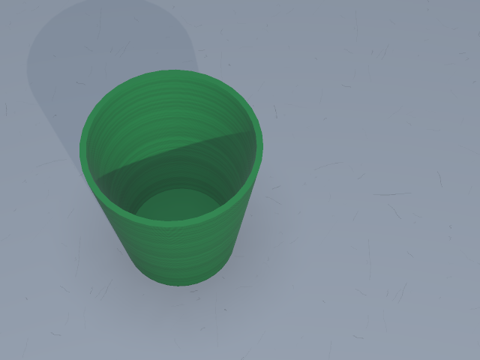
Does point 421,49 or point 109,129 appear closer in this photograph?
point 109,129

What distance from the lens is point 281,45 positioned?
2.075 ft

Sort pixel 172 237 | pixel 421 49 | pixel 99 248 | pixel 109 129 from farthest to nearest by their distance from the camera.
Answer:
pixel 421 49, pixel 99 248, pixel 109 129, pixel 172 237

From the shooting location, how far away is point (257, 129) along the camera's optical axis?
19.39 inches

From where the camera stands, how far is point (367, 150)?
0.60 m

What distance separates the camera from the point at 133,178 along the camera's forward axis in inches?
21.77

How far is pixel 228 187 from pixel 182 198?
0.04 meters

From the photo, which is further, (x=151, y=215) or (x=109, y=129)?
(x=151, y=215)

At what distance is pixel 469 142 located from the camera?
1.969 ft

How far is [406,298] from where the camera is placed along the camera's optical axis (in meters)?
0.55

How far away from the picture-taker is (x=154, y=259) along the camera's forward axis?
517 millimetres

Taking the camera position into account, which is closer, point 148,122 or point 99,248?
point 148,122

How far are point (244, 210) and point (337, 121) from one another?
123 mm

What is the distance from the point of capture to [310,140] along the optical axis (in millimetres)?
600

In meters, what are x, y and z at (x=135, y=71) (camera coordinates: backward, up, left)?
(-0.623, 0.064, 0.061)

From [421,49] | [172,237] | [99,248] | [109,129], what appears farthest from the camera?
[421,49]

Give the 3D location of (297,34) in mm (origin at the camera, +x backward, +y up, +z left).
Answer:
(-636, 87, -34)

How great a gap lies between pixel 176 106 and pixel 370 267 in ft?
0.44

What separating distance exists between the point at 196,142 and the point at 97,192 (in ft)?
0.28

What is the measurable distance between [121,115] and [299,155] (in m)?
0.12

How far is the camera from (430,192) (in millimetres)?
584

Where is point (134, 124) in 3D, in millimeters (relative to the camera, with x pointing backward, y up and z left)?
(-526, 27, 52)

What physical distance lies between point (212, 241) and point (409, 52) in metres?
0.20
